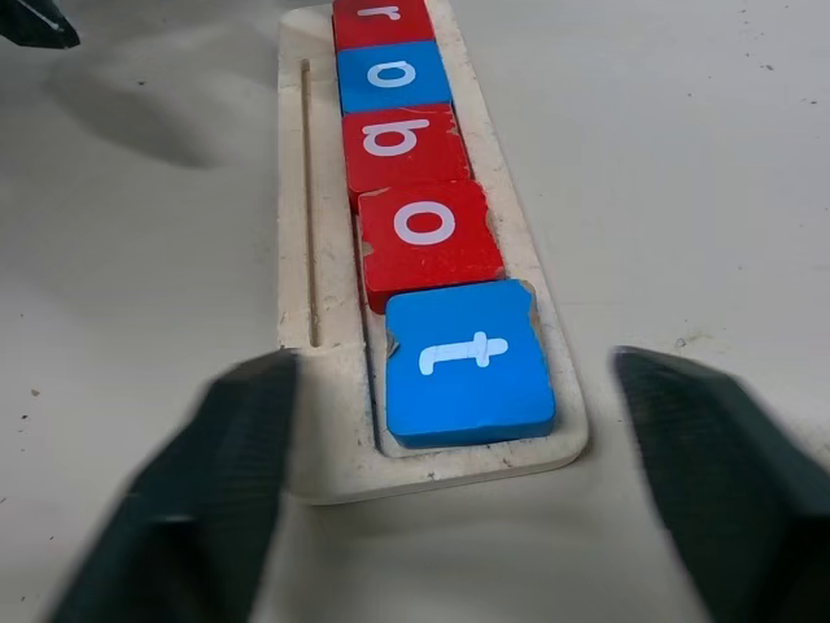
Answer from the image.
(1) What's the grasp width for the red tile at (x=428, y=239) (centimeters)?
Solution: 2.9
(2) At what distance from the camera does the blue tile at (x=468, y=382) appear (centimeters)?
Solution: 9.5
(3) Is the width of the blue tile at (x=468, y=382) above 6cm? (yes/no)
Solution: no
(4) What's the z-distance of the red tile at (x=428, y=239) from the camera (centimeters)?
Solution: 11.5
